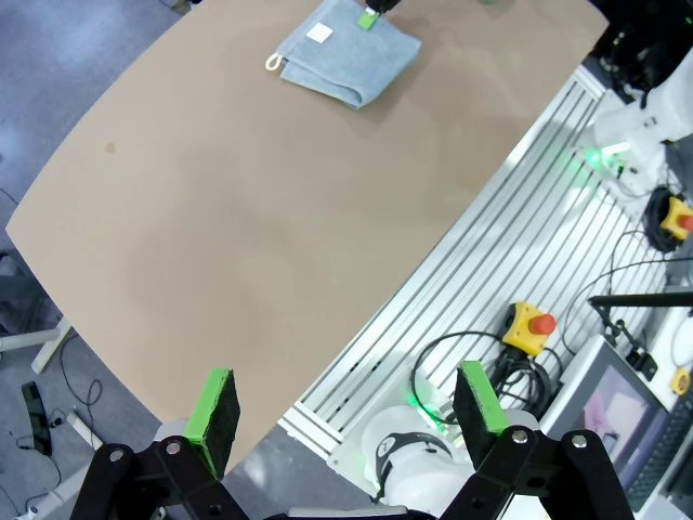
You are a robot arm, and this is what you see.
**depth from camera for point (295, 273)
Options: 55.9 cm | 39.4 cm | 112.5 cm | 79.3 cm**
55.9 cm

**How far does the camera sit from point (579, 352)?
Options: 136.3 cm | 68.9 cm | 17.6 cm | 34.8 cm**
68.9 cm

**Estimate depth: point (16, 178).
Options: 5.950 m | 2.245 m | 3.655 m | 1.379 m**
1.379 m

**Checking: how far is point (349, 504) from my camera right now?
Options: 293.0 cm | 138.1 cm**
138.1 cm

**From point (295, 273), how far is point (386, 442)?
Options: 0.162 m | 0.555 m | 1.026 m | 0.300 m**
0.300 m

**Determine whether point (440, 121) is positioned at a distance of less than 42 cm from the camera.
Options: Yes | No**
No

